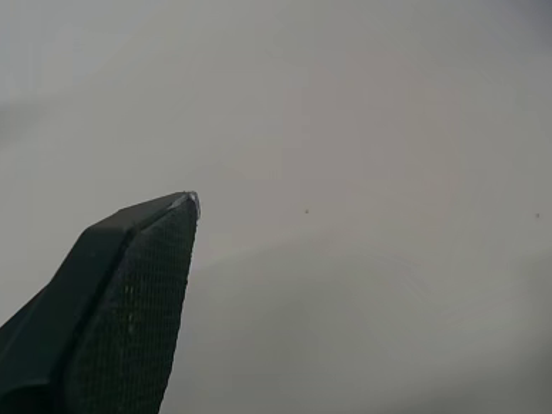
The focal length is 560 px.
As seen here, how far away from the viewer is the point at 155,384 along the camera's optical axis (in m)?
0.08

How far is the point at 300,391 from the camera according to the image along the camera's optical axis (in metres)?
0.12

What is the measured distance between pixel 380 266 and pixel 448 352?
0.03 metres

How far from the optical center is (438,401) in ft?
0.37

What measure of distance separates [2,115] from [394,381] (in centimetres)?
15.9

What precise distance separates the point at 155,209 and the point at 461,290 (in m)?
0.07

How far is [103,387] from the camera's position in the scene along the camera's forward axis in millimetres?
69

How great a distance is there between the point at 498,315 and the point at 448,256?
0.062ft

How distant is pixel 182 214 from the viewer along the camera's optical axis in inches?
3.88

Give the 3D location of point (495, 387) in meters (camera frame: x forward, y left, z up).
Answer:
(0.110, -0.044, -0.036)

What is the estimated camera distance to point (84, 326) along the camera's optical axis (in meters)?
0.07

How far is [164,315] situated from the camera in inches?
3.48

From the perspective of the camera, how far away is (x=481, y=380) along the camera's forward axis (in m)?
0.11

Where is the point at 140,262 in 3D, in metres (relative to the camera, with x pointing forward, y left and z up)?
(0.078, 0.018, -0.007)

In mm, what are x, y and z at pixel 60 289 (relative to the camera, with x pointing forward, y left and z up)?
(71, 25, -10)

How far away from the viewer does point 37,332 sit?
66 mm
